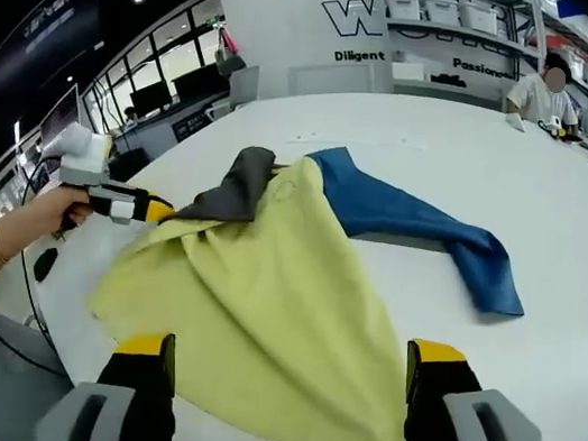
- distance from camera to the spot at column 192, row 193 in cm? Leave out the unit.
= 39.2
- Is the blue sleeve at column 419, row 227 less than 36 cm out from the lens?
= Yes.
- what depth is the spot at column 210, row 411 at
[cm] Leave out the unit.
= 12.3
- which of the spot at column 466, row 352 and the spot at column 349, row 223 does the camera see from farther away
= spot at column 349, row 223
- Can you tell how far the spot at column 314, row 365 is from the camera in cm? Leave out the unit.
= 14.5
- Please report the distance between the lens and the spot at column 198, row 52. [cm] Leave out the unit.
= 280.2
